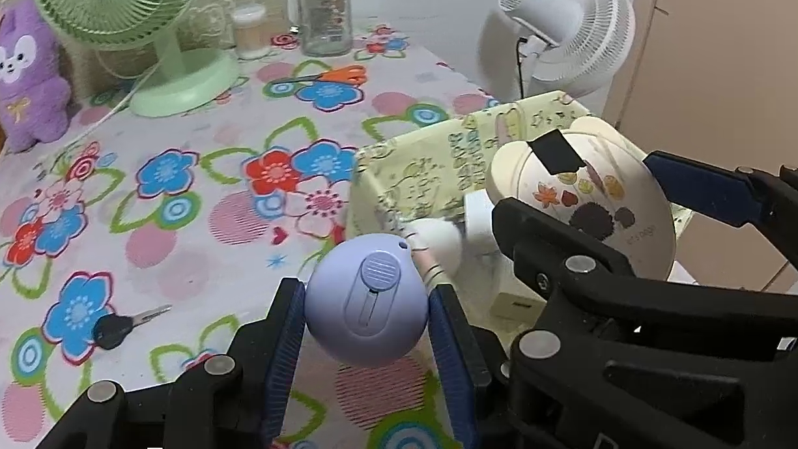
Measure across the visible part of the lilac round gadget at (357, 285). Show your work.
Actual size ≈ 4.0 cm
Endpoints: (341, 243), (388, 363)
Apparent size = √((388 − 341)² + (363 − 243)²) = 129 px
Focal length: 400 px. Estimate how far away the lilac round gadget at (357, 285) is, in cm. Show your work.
Depth = focal length × actual size / apparent size = 400 × 4.0 / 129 = 12.4 cm
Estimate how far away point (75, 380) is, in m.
0.223
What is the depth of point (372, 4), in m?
0.695
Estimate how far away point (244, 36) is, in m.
0.557
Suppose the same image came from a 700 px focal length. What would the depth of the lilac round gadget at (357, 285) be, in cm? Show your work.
Depth = focal length × actual size / apparent size = 700 × 4.0 / 129 = 21.7 cm
